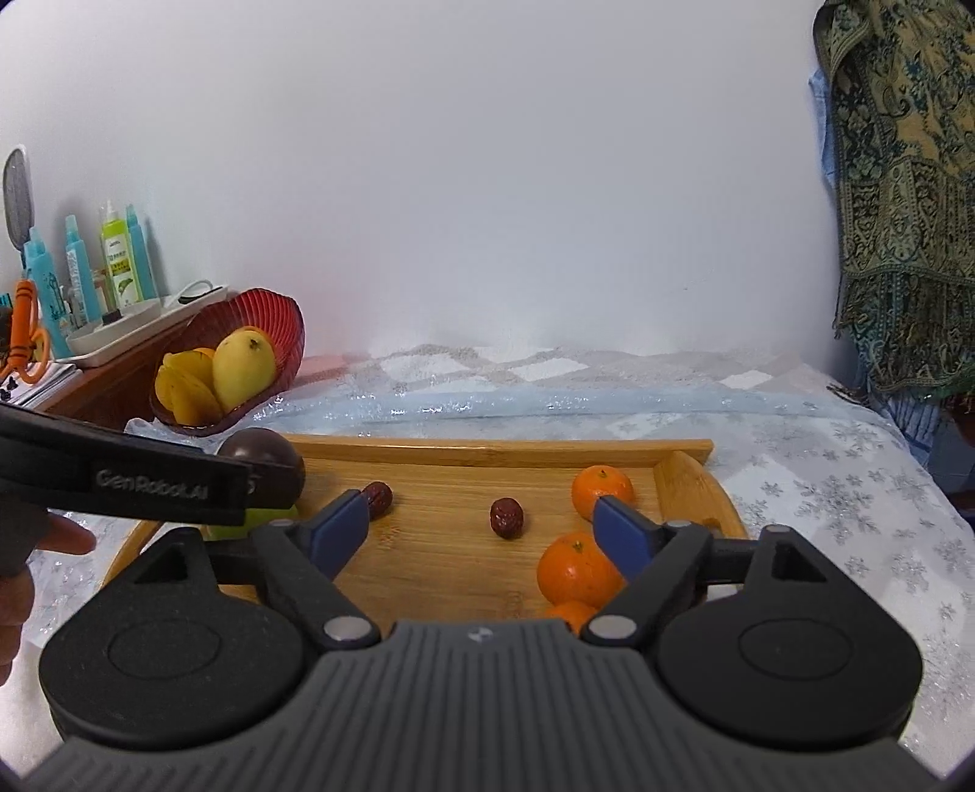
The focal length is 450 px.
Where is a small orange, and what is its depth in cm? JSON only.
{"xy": [601, 479], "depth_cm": 25.8}
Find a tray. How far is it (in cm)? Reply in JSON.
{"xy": [431, 559], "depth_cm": 25.2}
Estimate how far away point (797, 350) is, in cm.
55.0
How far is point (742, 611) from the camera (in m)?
0.055
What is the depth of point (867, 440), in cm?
31.0
